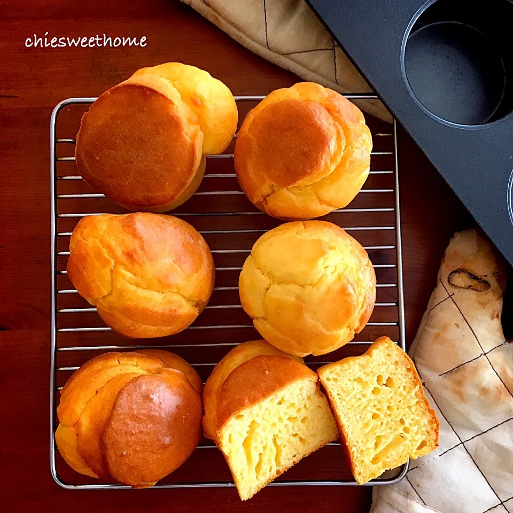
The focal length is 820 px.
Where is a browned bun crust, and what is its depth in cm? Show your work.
Position in the image: (141, 271)
Edges: (69, 243), (208, 297)
Size in the image = sqrt((208 - 69)**2 + (297 - 243)**2) = 149 px
Physical size ~ 7.7 cm
Depth = focal length * physical size / size in the image = 820 * 7.7 / 149 = 42.4 cm
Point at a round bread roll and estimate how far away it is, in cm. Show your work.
Position in the image: (155, 136)
Edges: (91, 184), (224, 85)
Size in the image = sqrt((224 - 91)**2 + (184 - 85)**2) = 166 px
Physical size ~ 8.6 cm
Depth = focal length * physical size / size in the image = 820 * 8.6 / 166 = 42.5 cm
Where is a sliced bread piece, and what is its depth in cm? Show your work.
Position in the image: (380, 409)
Edges: (364, 354), (396, 466)
Size in the image = sqrt((396 - 364)**2 + (466 - 354)**2) = 116 px
Physical size ~ 6.2 cm
Depth = focal length * physical size / size in the image = 820 * 6.2 / 116 = 43.8 cm
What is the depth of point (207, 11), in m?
0.48
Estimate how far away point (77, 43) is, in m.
0.49
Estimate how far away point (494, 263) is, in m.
0.47
